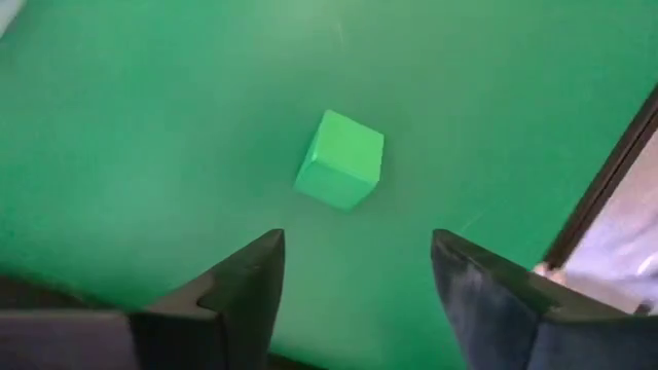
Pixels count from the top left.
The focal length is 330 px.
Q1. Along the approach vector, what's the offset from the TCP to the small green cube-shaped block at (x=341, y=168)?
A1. approximately 5.0 centimeters

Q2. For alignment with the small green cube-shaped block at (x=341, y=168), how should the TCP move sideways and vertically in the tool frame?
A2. left: 0.6 centimeters, then up: 1.2 centimeters

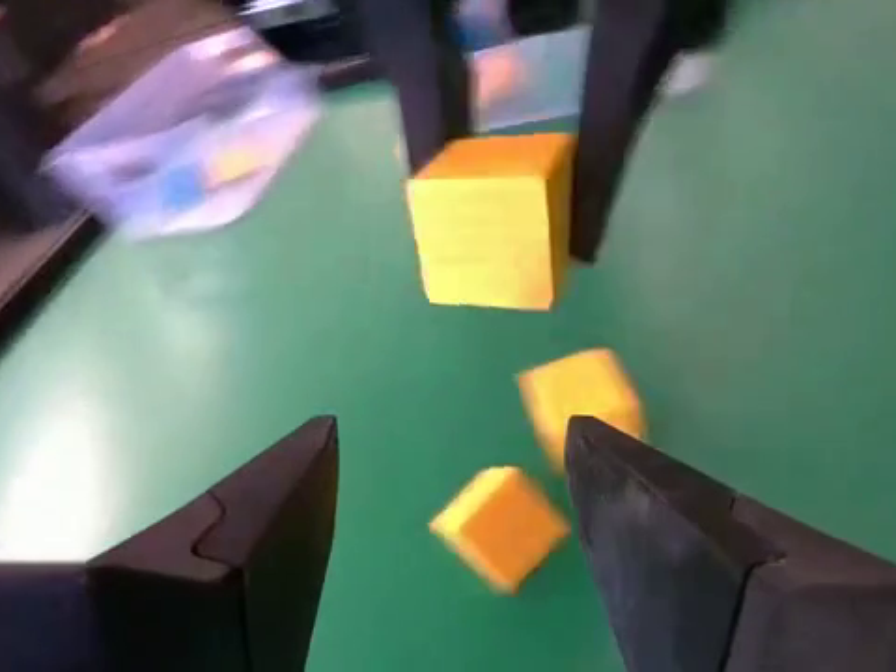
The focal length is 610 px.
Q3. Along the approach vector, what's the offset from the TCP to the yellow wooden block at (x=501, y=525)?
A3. approximately 7.2 centimeters

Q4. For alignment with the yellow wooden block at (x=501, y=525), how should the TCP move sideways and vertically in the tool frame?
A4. right: 2.2 centimeters, then down: 7.1 centimeters

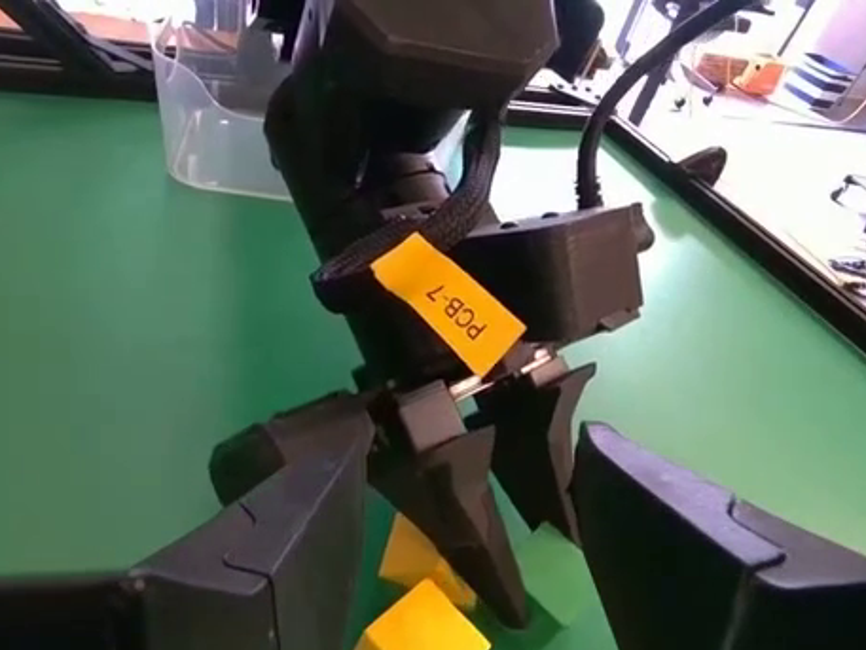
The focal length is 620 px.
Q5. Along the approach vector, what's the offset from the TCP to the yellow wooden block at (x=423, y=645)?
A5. approximately 4.8 centimeters

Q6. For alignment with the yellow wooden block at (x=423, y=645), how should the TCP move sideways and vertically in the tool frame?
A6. left: 0.8 centimeters, then down: 9.7 centimeters

